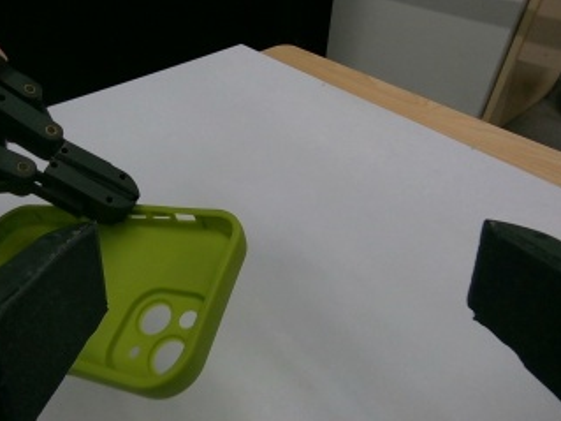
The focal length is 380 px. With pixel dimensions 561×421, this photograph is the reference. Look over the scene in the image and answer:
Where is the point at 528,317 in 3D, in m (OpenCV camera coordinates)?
(0.051, 0.022, 0.083)

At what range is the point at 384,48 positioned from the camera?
1.541 m

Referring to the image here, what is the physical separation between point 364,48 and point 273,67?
1179mm

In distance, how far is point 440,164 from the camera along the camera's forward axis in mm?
390

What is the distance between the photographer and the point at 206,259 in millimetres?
157

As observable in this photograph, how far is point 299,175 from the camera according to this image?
37.7 centimetres

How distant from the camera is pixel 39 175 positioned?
15.4cm

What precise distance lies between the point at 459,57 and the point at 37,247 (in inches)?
61.89

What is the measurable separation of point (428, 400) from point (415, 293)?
0.245 feet

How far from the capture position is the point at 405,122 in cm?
44.8

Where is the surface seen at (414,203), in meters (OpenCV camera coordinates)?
(0.118, -0.006, 0.349)

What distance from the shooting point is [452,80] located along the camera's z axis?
4.730ft

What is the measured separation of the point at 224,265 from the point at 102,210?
68 millimetres

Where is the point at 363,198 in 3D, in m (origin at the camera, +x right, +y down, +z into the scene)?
(0.074, -0.011, 0.353)

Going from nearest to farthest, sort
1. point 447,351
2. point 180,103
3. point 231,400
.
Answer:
point 231,400 → point 447,351 → point 180,103

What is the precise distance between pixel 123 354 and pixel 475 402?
0.198 m

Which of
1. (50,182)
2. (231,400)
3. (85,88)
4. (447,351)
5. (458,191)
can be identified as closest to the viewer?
(50,182)

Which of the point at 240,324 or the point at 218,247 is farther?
the point at 240,324

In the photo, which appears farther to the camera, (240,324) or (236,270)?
(240,324)

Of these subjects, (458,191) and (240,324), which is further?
(458,191)

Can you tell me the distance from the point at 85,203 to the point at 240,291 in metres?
0.141

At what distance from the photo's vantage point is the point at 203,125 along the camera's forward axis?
17.42 inches

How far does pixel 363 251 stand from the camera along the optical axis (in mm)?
307
